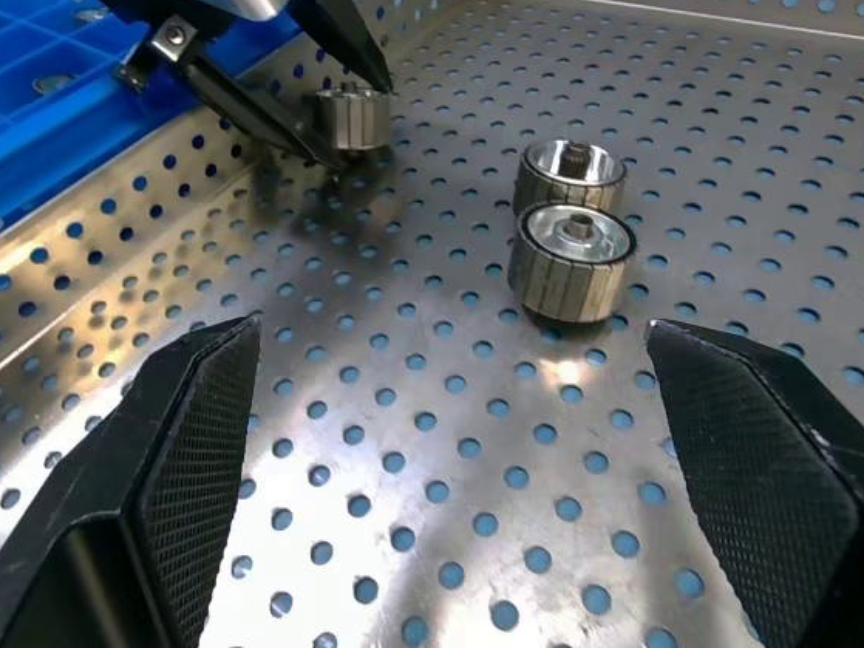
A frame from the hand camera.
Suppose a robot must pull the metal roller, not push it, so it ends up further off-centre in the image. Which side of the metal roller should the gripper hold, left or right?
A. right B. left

A

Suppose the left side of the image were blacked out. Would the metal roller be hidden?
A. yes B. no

B

